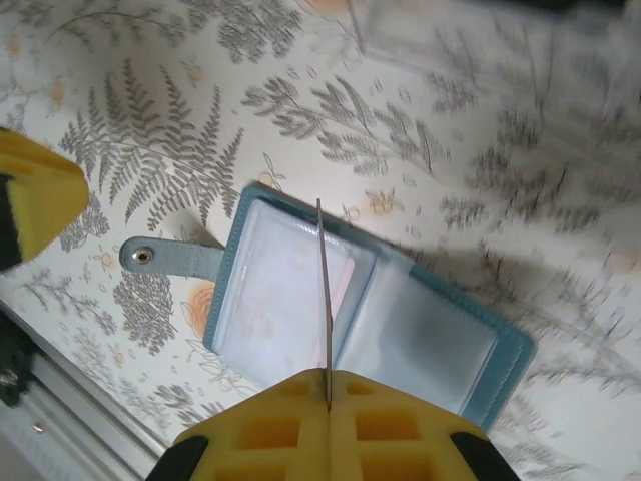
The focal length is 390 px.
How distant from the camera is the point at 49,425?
0.332 m

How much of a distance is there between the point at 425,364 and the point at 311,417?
11.6 cm

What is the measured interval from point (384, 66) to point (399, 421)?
0.494ft

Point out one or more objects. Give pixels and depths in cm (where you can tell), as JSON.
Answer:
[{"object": "card holder", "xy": [352, 311], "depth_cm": 18.5}, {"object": "credit cards", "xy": [325, 301]}]

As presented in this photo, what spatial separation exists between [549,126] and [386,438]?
0.135 meters

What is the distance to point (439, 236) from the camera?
173 millimetres

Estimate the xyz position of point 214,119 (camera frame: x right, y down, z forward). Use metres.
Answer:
(-0.060, -0.067, 0.216)

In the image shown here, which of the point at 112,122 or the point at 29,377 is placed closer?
the point at 112,122

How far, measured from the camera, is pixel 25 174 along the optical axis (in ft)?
0.491

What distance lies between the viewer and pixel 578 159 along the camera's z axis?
0.482 ft

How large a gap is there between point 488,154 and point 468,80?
31mm

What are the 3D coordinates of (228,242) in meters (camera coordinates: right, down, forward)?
(-0.052, 0.001, 0.216)

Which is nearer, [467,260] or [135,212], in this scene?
[467,260]

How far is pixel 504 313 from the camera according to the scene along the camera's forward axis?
6.53 inches

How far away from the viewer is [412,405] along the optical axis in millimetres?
72

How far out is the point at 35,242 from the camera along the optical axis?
155 millimetres

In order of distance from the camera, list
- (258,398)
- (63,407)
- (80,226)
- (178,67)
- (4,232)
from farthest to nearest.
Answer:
1. (63,407)
2. (80,226)
3. (178,67)
4. (4,232)
5. (258,398)

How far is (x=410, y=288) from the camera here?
173mm
